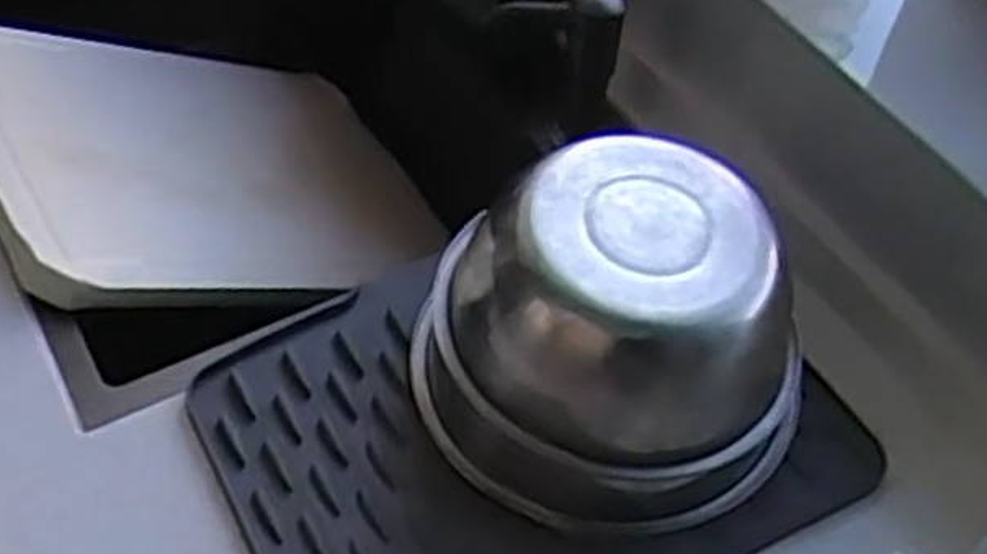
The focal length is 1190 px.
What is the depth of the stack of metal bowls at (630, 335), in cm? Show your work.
Opposite edges: (610, 133), (610, 535)
True size: about 22.9 cm
Size in the image = 535 - 133 = 402 px
Depth = focal length * true size / size in the image = 1190 * 22.9 / 402 = 67.8 cm
